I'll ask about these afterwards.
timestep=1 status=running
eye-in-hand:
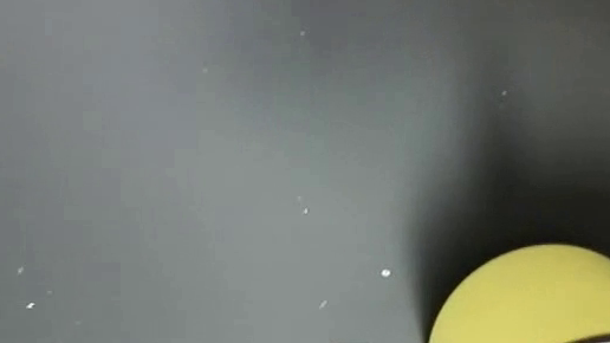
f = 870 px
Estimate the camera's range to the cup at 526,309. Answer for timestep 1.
About 25.2 cm
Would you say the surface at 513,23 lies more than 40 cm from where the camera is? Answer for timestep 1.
No
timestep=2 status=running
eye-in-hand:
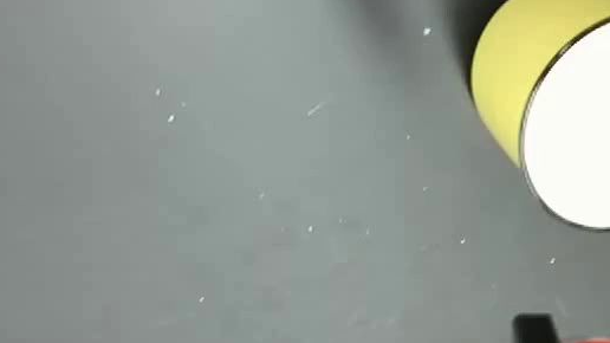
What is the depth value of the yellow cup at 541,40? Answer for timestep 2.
About 34.2 cm
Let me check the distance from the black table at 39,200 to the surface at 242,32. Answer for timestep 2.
About 11.8 cm
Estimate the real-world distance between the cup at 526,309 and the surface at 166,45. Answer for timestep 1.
About 13.8 cm
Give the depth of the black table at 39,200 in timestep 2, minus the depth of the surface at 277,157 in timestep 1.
11.5 cm
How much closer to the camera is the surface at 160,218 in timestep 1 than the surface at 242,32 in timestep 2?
9.1 cm
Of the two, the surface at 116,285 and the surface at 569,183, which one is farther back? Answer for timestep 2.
The surface at 116,285
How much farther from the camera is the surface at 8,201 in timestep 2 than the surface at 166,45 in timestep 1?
12.2 cm
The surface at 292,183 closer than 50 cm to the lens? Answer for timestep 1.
Yes
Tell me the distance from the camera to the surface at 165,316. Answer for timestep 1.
About 31.2 cm
